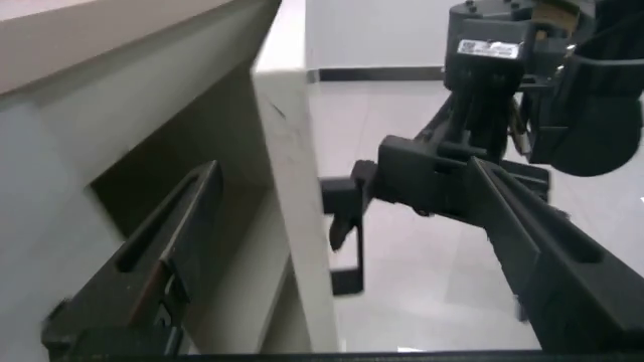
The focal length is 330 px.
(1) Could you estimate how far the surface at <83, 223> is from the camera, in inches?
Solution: ~6.5 in
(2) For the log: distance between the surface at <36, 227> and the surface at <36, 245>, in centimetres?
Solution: ~0.8 cm
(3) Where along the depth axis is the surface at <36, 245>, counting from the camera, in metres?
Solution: ~0.144 m
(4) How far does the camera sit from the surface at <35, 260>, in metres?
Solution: ~0.144 m
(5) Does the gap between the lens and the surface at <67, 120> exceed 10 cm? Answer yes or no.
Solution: yes
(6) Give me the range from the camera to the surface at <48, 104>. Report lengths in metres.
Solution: ~0.144 m
